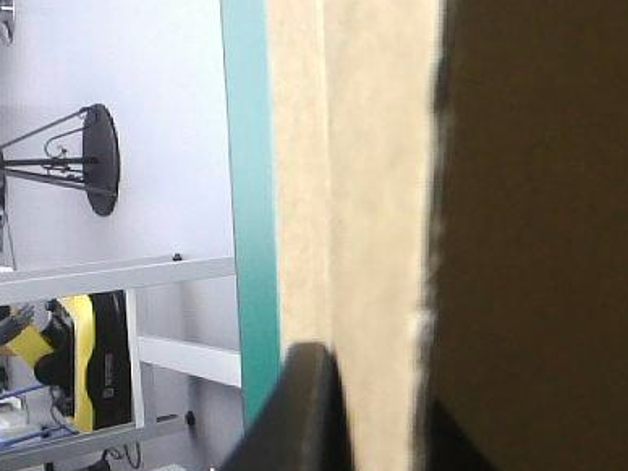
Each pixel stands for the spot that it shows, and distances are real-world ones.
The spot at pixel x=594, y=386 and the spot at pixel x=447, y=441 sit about 9.8 cm from each other.
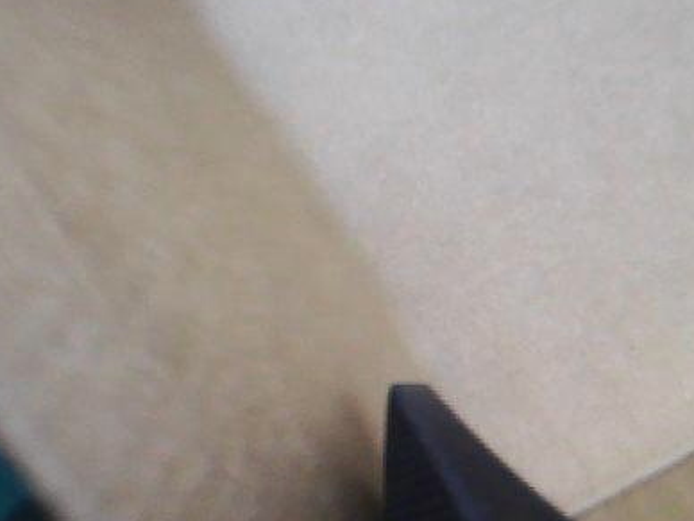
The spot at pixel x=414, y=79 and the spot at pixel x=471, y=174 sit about 2.5 cm from each other.
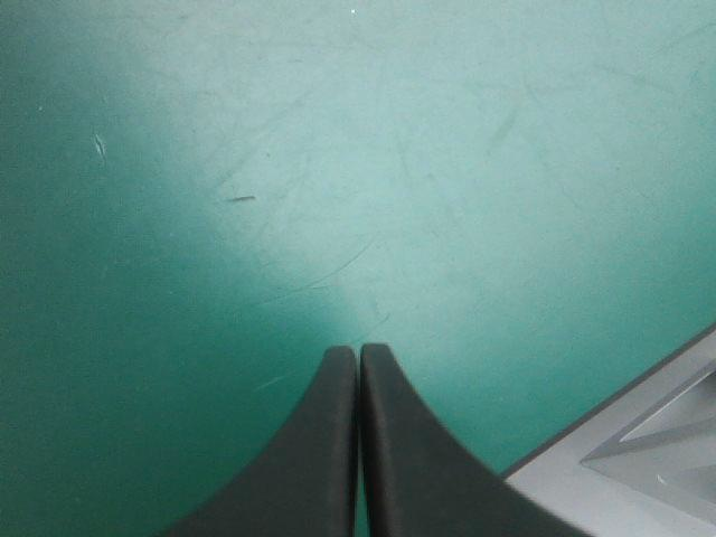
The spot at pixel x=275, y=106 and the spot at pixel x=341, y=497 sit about 15.0 cm from each other.
